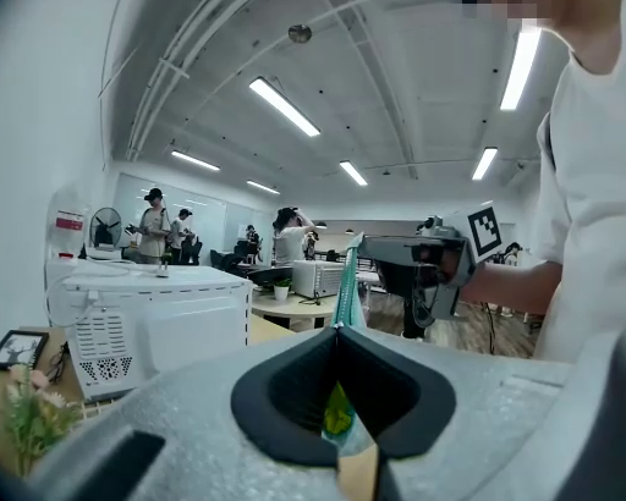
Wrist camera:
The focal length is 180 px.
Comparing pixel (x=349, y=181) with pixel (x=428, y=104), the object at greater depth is pixel (x=349, y=181).
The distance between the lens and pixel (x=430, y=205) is 436cm.
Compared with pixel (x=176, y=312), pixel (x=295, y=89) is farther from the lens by 213cm.
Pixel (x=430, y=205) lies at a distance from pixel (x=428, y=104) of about 295cm.
